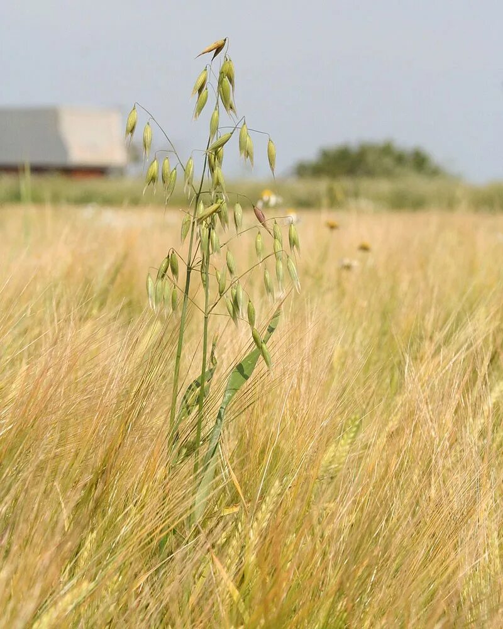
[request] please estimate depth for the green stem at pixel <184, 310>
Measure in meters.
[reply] roughly 0.755 meters
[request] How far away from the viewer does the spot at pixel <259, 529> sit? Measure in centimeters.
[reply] roughly 72.4 centimeters
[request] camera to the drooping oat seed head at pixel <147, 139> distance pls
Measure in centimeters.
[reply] roughly 72.5 centimeters
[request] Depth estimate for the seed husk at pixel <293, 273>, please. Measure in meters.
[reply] roughly 0.741 meters
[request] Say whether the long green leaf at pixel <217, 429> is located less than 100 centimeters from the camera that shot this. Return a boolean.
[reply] true
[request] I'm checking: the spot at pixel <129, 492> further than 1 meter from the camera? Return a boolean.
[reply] false
